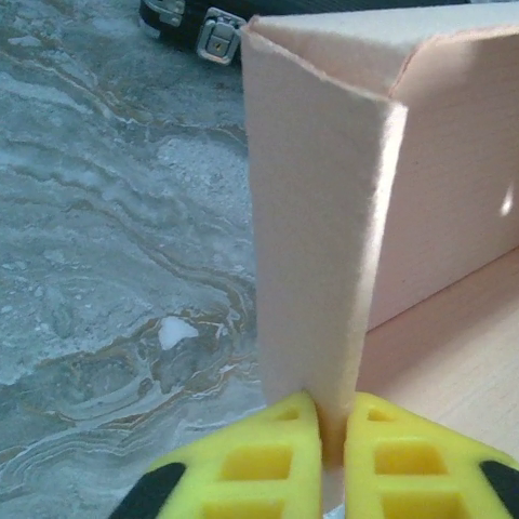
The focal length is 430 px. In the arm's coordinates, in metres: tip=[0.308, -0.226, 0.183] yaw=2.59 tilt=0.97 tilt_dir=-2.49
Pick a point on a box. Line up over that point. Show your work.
Box: pixel (460, 162)
Where the gripper would land: (185, 441)
Error right in the image ≈ 0.043 m
Error up in the image ≈ 0.079 m
Image right, in the arm's axes = (cos(yaw), sin(yaw)) = (cos(2.59), sin(2.59)) = (-0.852, 0.524)
Image up, in the arm's axes = (-sin(yaw), cos(yaw)) = (-0.524, -0.852)
Move = error right × image right + error up × image up = 0.043 × (-0.852, 0.524) + 0.079 × (-0.524, -0.852) = (-0.078, -0.045) m
New position = tip + move = (0.308, -0.226) + (-0.078, -0.045) = (0.230, -0.271) m
Length of the move = √((-0.078)² + (-0.045)²) = 0.090 m
Already lined up (within 0.02 m)? 0.090 ≥ 0.02, so no
